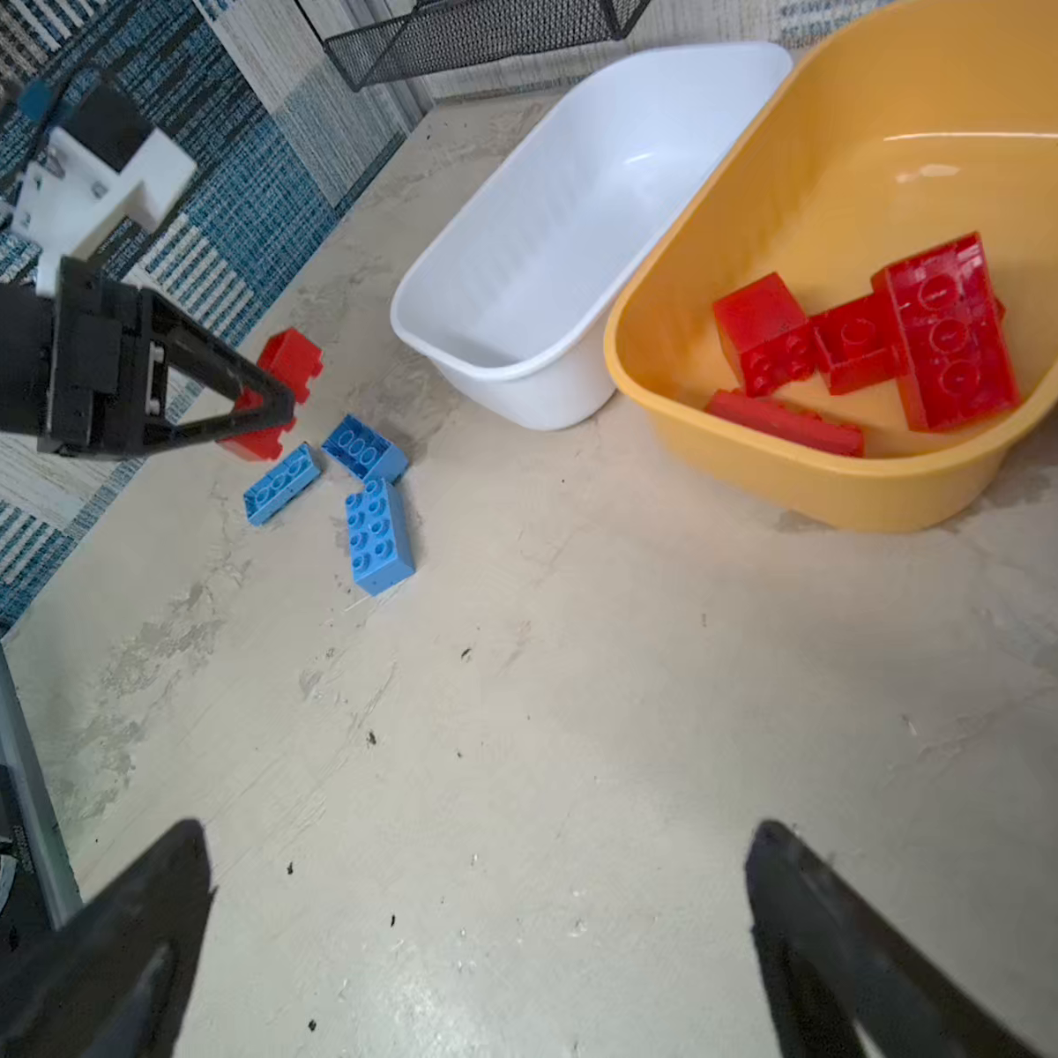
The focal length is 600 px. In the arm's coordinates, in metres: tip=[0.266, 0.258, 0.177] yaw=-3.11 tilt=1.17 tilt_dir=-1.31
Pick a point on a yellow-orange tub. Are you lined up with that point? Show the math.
Yellow-orange tub: at (1031, 122)
Spot straight below the gripper: (685, 936)
Gap right in the picture ≈ 0.231 m
Gap up in the picture ≈ 0.297 m
Picture right, in the arm's axes = (cos(yaw), sin(yaw)) = (cos(-3.11), sin(-3.11)) = (-1.000, -0.032)
Picture up, in the arm's axes = (-sin(yaw), cos(yaw)) = (0.032, -1.000)
Move = gap right · picture right + gap up · picture up = 0.231 · (-1.000, -0.032) + 0.297 · (0.032, -1.000) = (-0.221, -0.304) m
Goal = tip + move = (0.266, 0.258) + (-0.221, -0.304) = (0.045, -0.046) m
Length of the move = √((-0.221)² + (-0.304)²) = 0.376 m
Lined up (within 0.02 m)? 0.376 ≥ 0.02, so no
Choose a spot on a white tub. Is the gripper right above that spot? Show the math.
White tub: at (502, 299)
Spot straight below the gripper: (685, 936)
Gap right in the picture ≈ -0.051 m
Gap up in the picture ≈ 0.367 m
Picture right, in the arm's axes = (cos(yaw), sin(yaw)) = (cos(-3.11), sin(-3.11)) = (-1.000, -0.032)
Picture up, in the arm's axes = (-sin(yaw), cos(yaw)) = (0.032, -1.000)
Move = gap right · picture right + gap up · picture up = -0.051 · (-1.000, -0.032) + 0.367 · (0.032, -1.000) = (0.063, -0.365) m
Goal = tip + move = (0.266, 0.258) + (0.063, -0.365) = (0.329, -0.107) m
Length of the move = √(0.063² + (-0.365)²) = 0.370 m
Lined up (within 0.02 m)? 0.370 ≥ 0.02, so no
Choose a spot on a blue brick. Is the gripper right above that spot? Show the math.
Blue brick: at (379, 545)
Spot straight below the gripper: (685, 936)
Gap right in the picture ≈ -0.132 m
Gap up in the picture ≈ 0.182 m
Picture right, in the arm's axes = (cos(yaw), sin(yaw)) = (cos(-3.11), sin(-3.11)) = (-1.000, -0.032)
Picture up, in the arm's axes = (-sin(yaw), cos(yaw)) = (0.032, -1.000)
Move = gap right · picture right + gap up · picture up = -0.132 · (-1.000, -0.032) + 0.182 · (0.032, -1.000) = (0.138, -0.178) m
Goal = tip + move = (0.266, 0.258) + (0.138, -0.178) = (0.404, 0.080) m
Length of the move = √(0.138² + (-0.178)²) = 0.225 m
Lined up (within 0.02 m)? 0.225 ≥ 0.02, so no
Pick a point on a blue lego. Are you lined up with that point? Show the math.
Blue lego: at (361, 450)
Spot straight below the gripper: (685, 936)
Gap right in the picture ≈ -0.155 m
Gap up in the picture ≈ 0.262 m
Picture right, in the arm's axes = (cos(yaw), sin(yaw)) = (cos(-3.11), sin(-3.11)) = (-1.000, -0.032)
Picture up, in the arm's axes = (-sin(yaw), cos(yaw)) = (0.032, -1.000)
Move = gap right · picture right + gap up · picture up = -0.155 · (-1.000, -0.032) + 0.262 · (0.032, -1.000) = (0.163, -0.257) m
Goal = tip + move = (0.266, 0.258) + (0.163, -0.257) = (0.429, 0.001) m
Length of the move = √(0.163² + (-0.257)²) = 0.304 m
Lined up (within 0.02 m)? 0.304 ≥ 0.02, so no
